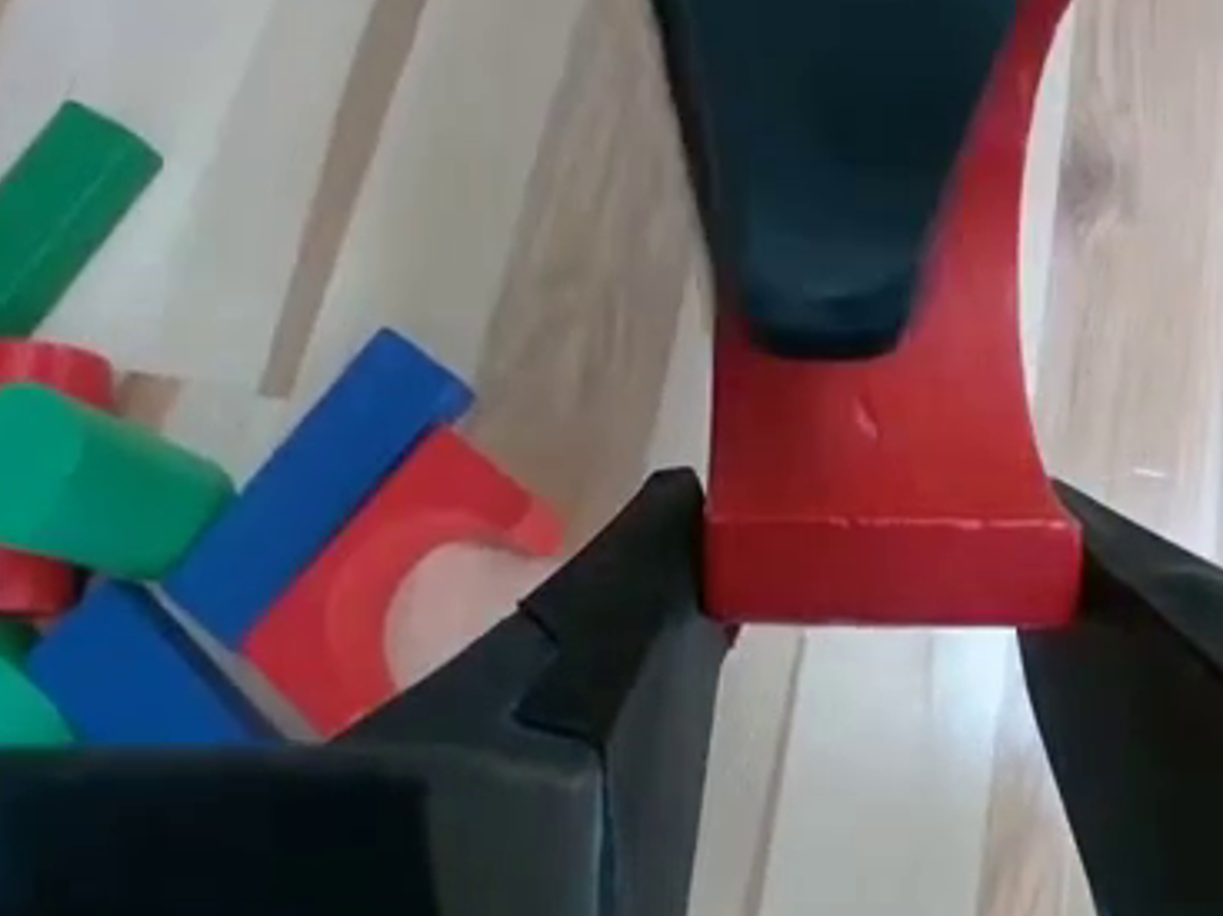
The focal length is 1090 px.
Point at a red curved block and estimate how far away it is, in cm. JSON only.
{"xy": [451, 497], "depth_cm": 22.4}
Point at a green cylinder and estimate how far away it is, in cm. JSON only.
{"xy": [58, 481], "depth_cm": 19.7}
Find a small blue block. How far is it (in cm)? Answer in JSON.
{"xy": [398, 394], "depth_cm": 24.7}
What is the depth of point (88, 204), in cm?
27.0
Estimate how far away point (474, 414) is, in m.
0.261
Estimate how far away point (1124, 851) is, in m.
0.079
